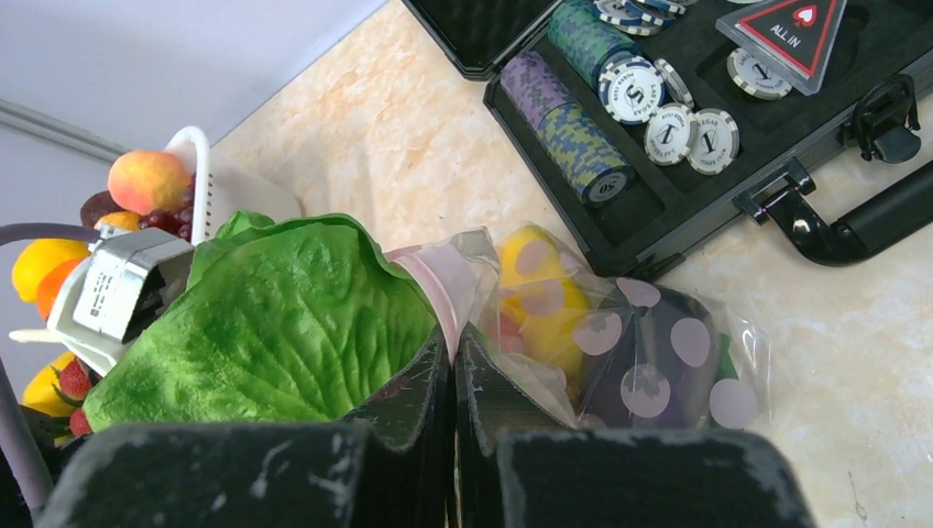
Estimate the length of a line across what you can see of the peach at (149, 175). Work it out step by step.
Real size: about 6.7 cm
Endpoints: (149, 151), (149, 211)
Size in the image = 211 - 151 = 60 px
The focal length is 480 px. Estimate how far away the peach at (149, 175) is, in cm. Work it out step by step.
Distance from the camera = focal length * real size / size in the image = 480 * 6.7 / 60 = 53.6 cm
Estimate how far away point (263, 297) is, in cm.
14.2
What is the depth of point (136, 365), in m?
0.138
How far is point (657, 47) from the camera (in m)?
0.313
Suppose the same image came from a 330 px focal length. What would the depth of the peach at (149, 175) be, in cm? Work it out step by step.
Distance from the camera = focal length * real size / size in the image = 330 * 6.7 / 60 = 36.9 cm
